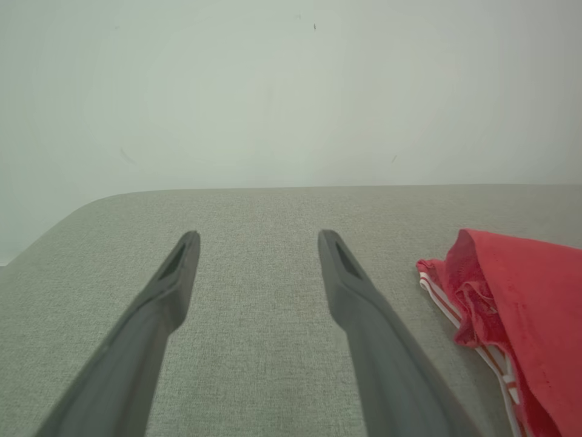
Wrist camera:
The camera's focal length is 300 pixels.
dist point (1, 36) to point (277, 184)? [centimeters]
Approximately 64.1 centimeters
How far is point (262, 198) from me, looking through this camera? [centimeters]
Approximately 44.6 centimeters
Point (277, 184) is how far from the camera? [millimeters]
Approximately 693 millimeters
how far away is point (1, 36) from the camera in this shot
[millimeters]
Approximately 505 millimeters
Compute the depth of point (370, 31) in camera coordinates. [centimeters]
Approximately 57.3 centimeters
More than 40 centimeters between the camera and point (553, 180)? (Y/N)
Y
